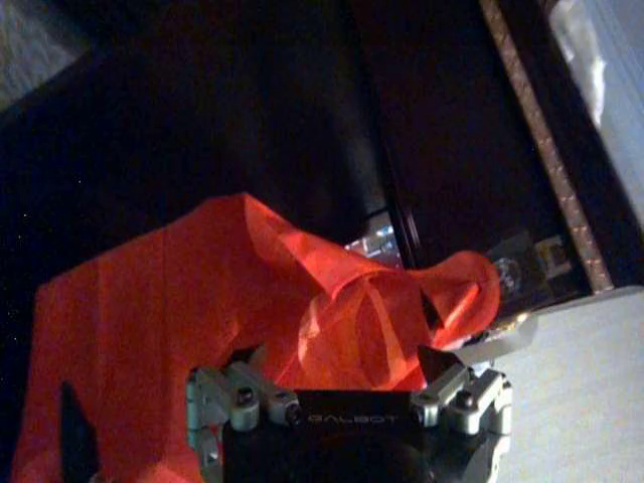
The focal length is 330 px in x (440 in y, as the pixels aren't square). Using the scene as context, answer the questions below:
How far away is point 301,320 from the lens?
0.976ft

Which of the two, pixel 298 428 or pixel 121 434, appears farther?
pixel 121 434

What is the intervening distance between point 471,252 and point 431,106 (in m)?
0.134

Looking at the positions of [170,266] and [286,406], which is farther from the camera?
[170,266]

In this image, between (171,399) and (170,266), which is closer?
(171,399)

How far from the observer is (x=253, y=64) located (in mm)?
449

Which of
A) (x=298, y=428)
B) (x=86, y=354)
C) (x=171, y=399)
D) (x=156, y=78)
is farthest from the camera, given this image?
(x=156, y=78)

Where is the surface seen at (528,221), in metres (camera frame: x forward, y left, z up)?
(0.323, -0.200, 0.017)

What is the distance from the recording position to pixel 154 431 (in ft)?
0.985

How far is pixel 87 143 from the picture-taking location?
20.02 inches

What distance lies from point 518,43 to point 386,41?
141 mm

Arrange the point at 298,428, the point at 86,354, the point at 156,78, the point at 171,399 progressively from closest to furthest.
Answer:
the point at 298,428
the point at 171,399
the point at 86,354
the point at 156,78

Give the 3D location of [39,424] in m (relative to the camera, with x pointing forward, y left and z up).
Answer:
(0.350, 0.309, -0.144)

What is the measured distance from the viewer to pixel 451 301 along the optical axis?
30.6 cm

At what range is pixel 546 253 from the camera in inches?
12.36

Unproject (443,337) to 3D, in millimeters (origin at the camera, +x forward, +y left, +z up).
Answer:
(307, -109, -65)

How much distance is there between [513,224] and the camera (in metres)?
0.327

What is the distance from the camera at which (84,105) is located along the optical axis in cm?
49.3

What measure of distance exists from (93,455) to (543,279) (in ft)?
1.474

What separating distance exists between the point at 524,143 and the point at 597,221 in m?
0.086

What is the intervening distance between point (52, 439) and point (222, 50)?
0.394 metres

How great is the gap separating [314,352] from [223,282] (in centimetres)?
11.3

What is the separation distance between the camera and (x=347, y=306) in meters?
0.305
